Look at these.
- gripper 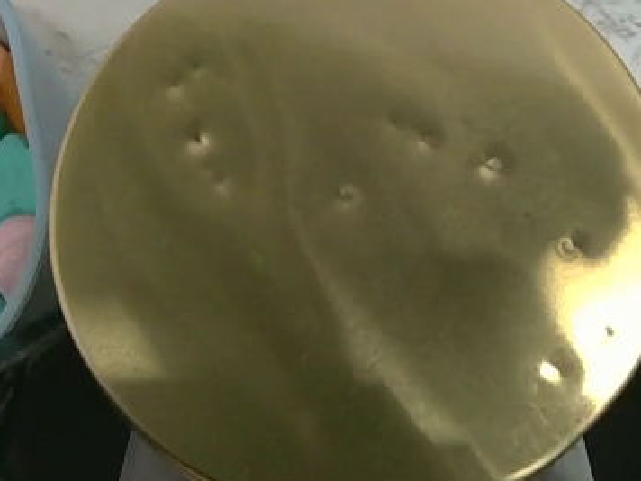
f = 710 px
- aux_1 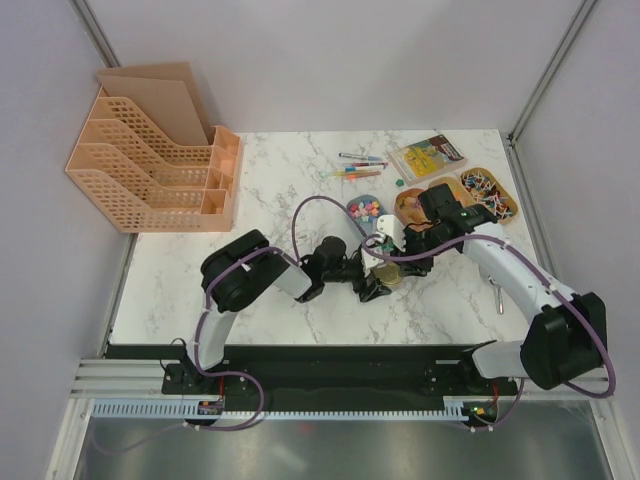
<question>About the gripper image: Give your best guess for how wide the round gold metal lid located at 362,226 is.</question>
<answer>7.9 centimeters</answer>
